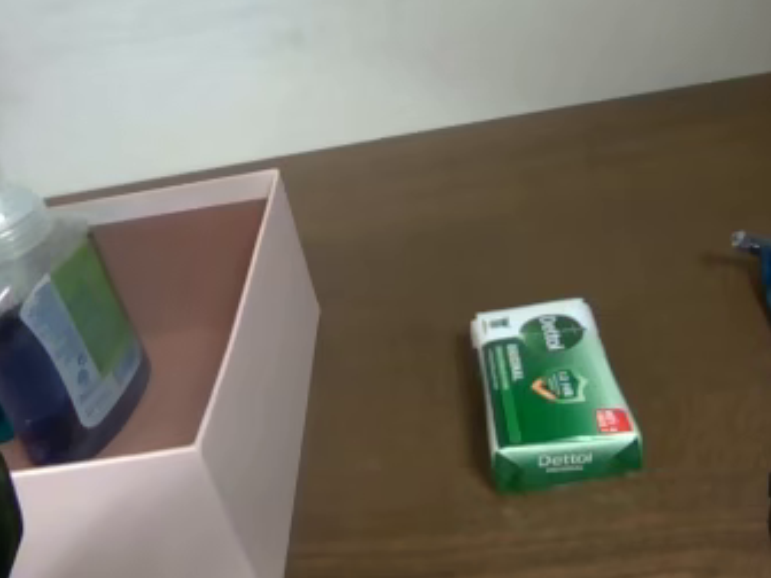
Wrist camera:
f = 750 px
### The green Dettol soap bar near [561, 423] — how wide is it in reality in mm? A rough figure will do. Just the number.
53

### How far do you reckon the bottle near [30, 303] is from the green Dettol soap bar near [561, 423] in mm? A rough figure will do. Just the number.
226

